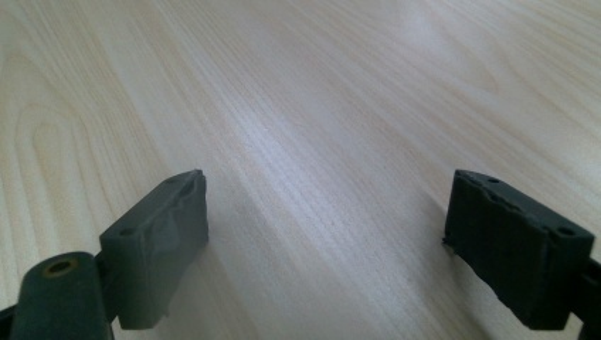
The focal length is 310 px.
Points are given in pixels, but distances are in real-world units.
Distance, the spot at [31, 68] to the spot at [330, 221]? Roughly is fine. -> roughly 15 cm
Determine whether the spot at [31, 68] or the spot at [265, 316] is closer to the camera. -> Looks like the spot at [265, 316].
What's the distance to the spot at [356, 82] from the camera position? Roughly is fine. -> About 13 cm from the camera.
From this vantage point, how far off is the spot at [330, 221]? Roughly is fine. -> Somewhere near 10 cm.
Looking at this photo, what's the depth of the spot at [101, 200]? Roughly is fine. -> The camera is 11 cm from the spot at [101, 200].
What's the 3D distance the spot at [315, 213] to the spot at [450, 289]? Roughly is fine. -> approx 5 cm
